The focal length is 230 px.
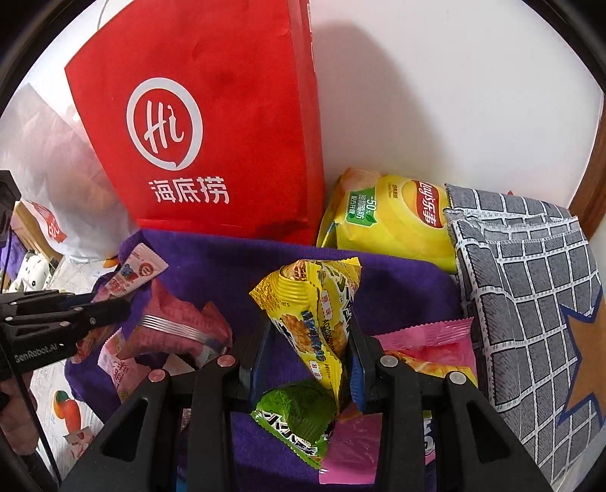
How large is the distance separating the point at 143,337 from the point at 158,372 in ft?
0.299

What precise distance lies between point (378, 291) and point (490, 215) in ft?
0.486

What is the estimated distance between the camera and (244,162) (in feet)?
0.495

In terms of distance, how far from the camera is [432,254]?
19.3 centimetres

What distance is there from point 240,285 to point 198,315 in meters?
0.064

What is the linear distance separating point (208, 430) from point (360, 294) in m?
0.166

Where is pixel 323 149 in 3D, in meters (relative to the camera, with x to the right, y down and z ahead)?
(0.019, -0.127, 0.255)

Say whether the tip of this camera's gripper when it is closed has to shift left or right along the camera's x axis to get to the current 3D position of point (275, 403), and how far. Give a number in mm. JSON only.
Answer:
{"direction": "left", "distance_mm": 21}

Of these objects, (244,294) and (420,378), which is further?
(244,294)

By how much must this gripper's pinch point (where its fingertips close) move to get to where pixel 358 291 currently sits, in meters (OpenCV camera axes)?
(0.042, -0.008, 0.065)

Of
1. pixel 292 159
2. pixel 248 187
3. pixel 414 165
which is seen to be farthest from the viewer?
pixel 414 165

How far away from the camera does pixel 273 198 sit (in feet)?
0.564

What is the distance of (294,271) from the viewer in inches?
3.18

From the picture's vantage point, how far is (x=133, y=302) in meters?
0.207

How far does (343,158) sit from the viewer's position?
0.858 ft

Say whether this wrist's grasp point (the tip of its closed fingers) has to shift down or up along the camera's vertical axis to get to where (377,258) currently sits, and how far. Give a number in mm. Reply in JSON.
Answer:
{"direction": "up", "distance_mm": 36}

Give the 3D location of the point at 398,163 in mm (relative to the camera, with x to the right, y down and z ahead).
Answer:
(111, -115, 254)

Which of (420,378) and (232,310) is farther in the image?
(232,310)

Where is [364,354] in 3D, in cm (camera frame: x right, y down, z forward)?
(2.0, 3.5, 7.8)

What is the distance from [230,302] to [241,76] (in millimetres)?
183

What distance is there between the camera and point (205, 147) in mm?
144

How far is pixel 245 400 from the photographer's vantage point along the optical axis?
0.061 m

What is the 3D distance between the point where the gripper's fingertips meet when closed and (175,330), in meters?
0.093

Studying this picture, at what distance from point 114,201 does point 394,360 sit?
0.338 metres

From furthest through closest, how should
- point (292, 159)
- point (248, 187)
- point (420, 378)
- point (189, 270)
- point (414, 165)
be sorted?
point (414, 165) > point (189, 270) > point (248, 187) > point (292, 159) > point (420, 378)

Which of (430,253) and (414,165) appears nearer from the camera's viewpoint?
(430,253)

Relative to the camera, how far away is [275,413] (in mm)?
122
